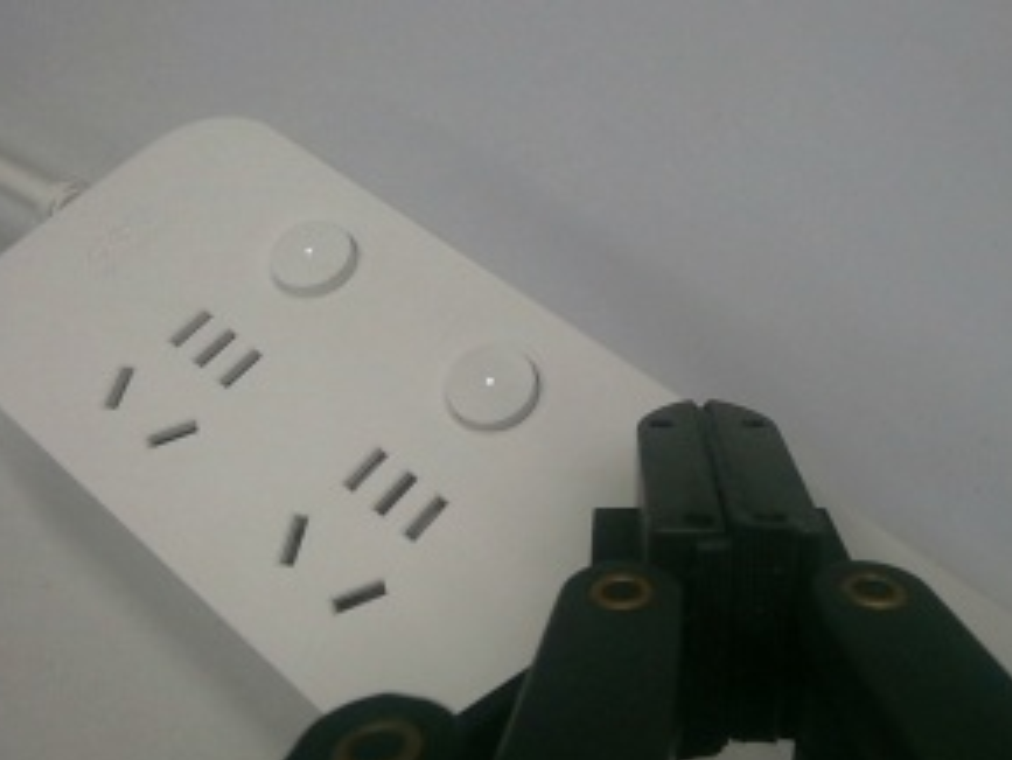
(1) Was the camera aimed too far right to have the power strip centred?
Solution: Yes
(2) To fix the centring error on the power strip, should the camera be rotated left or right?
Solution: Left
